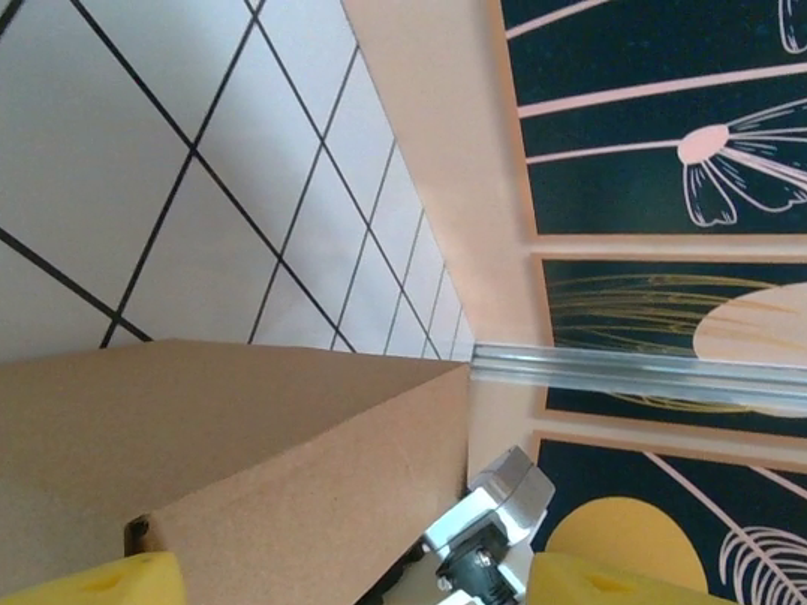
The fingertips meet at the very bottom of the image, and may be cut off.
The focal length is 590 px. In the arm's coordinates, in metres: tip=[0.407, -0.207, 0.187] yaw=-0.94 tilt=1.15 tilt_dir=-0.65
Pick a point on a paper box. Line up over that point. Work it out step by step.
Paper box: pixel (283, 479)
Going straight down, the gripper lands at: (203, 540)
Error right in the picture ≈ 0.024 m
Error up in the picture ≈ 0.004 m
Picture right, in the arm's axes = (cos(yaw), sin(yaw)) = (cos(-0.94), sin(-0.94)) = (0.590, -0.808)
Picture up, in the arm's axes = (-sin(yaw), cos(yaw)) = (0.808, 0.590)
Move = error right × picture right + error up × picture up = 0.024 × (0.590, -0.808) + 0.004 × (0.808, 0.590) = (0.017, -0.017) m
Goal = tip + move = (0.407, -0.207) + (0.017, -0.017) = (0.424, -0.224) m
Length of the move = √(0.017² + (-0.017)²) = 0.024 m
Lined up before the move (within 0.02 m)? 0.024 ≥ 0.02, so no
